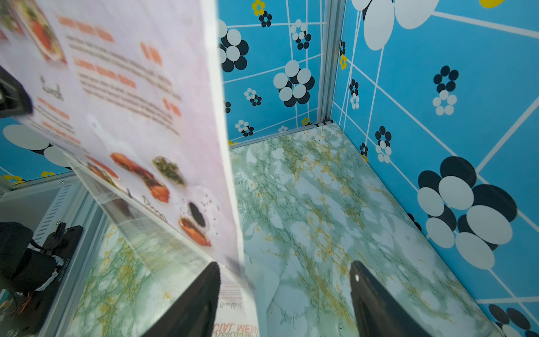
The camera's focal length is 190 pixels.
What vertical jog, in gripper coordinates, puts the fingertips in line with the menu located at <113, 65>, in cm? up by 8.8
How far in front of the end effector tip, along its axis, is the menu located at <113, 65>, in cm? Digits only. 0.7
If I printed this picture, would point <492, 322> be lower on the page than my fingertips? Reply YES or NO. YES
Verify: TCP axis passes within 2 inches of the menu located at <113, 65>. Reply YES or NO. NO
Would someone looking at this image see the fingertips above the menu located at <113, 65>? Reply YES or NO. NO
